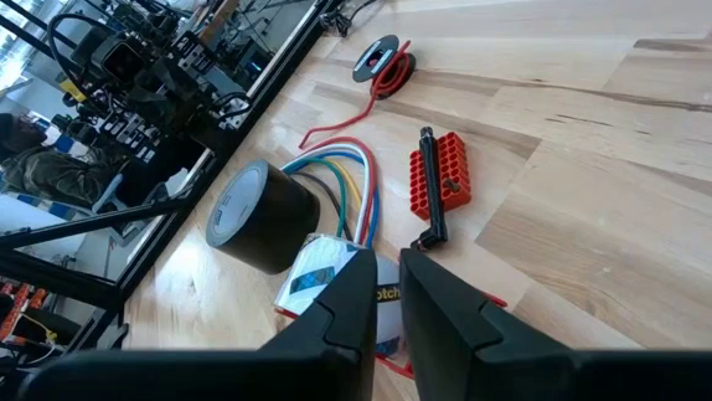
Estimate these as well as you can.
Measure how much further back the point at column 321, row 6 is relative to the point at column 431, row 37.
292 millimeters.
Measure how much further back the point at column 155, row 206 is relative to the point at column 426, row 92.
313 millimeters.
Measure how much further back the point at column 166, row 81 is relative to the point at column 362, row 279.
457 millimeters.
